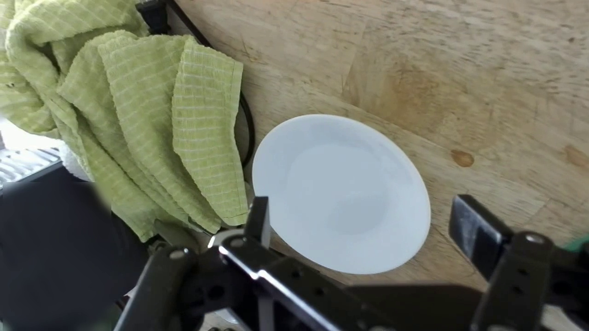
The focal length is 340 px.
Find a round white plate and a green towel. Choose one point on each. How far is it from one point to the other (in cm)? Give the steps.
Round white plate: at (340, 184), depth ≈ 31.6 cm
Green towel: at (207, 134), depth ≈ 32.9 cm
Offset in the image plane ≈ 13.7 cm
Depth offset = 32.9 - 31.6 = 1.3 cm
Straight-line distance = √(offset in the image plane² + depth offset²) = √(13.7² + 1.3²) = 13.8 cm
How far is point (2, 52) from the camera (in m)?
0.310
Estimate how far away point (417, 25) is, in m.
0.232
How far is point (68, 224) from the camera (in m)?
0.377
